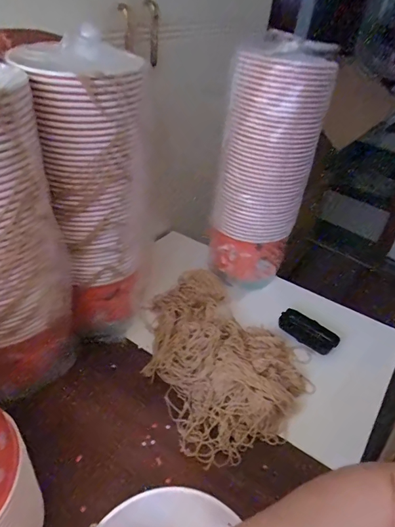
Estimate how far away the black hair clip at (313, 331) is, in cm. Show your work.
Endpoints: (279, 316), (335, 347)
Real size ≈ 12.1 cm
Size in the image = √((335 − 279)² + (347 − 316)²) = 64 px
Focal length ≈ 390 px
Depth = focal length × real size ÷ size in the image = 390 × 12.1 ÷ 64 = 73.7 cm
